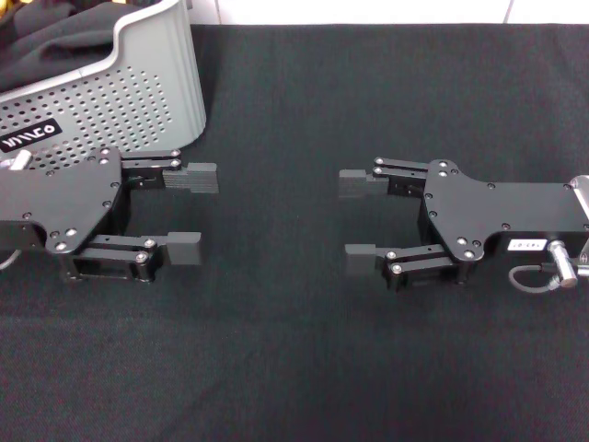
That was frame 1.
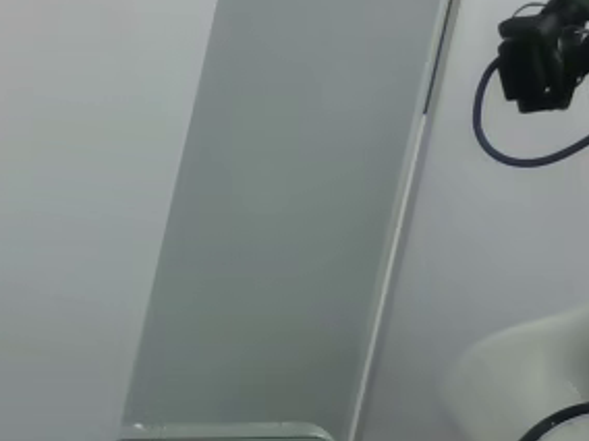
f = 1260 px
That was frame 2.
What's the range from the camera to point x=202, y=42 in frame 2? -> Approximately 91cm.
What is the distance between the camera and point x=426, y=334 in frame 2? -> 141cm or so.
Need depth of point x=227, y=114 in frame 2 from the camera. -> 145cm, roughly.
